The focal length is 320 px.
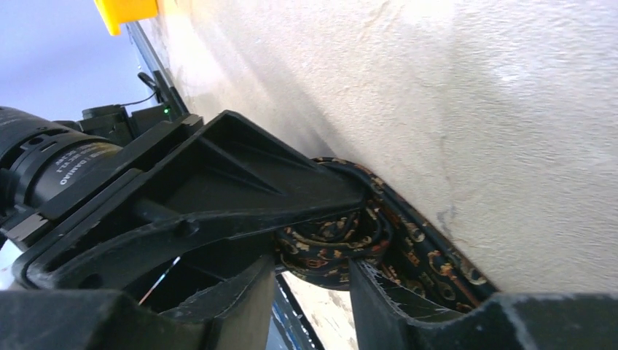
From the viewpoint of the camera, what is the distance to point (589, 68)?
69mm

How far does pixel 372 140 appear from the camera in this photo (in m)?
0.140

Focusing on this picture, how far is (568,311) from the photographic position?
3.2cm

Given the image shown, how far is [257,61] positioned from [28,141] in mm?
133

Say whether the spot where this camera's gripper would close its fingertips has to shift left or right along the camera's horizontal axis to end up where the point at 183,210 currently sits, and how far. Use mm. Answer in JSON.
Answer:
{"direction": "left", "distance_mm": 52}

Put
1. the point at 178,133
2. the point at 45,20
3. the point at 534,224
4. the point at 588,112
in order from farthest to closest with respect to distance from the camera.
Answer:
the point at 45,20
the point at 178,133
the point at 534,224
the point at 588,112

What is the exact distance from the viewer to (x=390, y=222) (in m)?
0.142

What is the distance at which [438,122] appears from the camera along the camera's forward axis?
108mm

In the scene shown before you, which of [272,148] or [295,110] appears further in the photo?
[295,110]

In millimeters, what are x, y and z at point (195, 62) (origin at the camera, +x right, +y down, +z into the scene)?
(-131, -129, 347)

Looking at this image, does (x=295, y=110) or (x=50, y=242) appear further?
(x=295, y=110)

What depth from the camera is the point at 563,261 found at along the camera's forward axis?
8.9 centimetres

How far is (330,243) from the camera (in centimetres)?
14.2

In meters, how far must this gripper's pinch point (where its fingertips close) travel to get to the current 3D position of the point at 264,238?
0.029

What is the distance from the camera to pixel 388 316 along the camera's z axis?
0.230ft

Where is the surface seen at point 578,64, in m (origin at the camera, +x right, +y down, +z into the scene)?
(0.059, -0.026, 0.070)

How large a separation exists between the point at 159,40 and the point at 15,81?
378mm

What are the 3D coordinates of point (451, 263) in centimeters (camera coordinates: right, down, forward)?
(5.2, 3.2, 12.0)

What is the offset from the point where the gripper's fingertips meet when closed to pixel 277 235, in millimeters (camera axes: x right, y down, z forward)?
(-15, -10, 2)

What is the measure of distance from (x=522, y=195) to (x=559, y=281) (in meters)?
0.027

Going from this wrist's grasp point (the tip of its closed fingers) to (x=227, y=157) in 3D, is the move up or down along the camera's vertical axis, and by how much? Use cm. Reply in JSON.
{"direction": "up", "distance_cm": 4.6}

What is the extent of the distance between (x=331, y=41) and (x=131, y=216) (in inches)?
4.33

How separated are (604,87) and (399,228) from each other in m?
0.086

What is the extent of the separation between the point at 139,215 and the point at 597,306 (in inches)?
5.13

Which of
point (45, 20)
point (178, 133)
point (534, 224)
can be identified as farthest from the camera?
point (45, 20)

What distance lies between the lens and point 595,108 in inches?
2.78

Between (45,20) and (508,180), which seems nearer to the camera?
(508,180)
